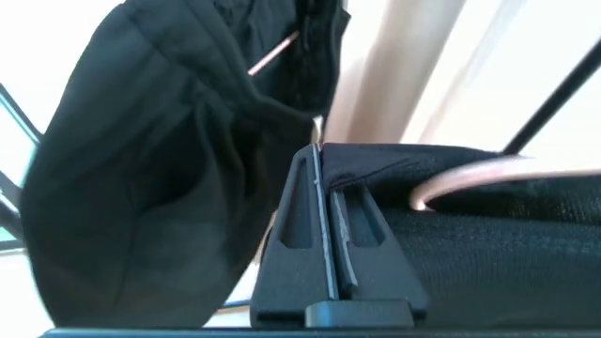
Of the two, the point at (225, 101) and the point at (334, 70), the farther is the point at (334, 70).
Of the point at (463, 40) and the point at (150, 253), the one nearer the lens is the point at (150, 253).
Comparing the point at (182, 285) with the point at (116, 41), the object at greater depth is the point at (182, 285).
The camera depth at the point at (264, 137) is 28.8 cm.
